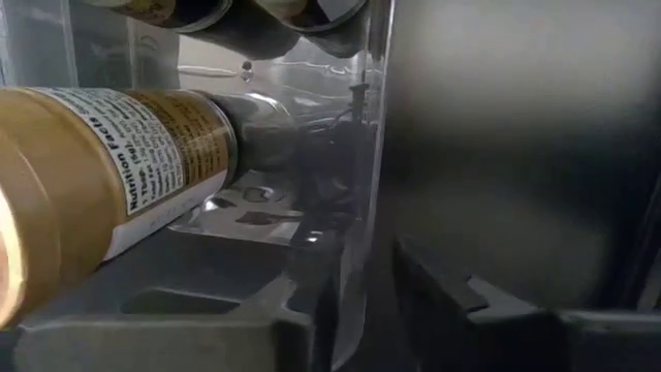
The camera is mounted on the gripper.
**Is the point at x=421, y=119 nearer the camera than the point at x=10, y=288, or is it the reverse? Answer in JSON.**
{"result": "point at x=10, y=288"}

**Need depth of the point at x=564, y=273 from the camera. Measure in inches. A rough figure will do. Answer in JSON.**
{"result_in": 7}

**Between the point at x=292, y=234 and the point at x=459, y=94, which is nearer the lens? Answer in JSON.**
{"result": "point at x=459, y=94"}

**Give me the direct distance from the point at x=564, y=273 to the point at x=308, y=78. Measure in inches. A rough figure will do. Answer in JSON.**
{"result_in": 7}

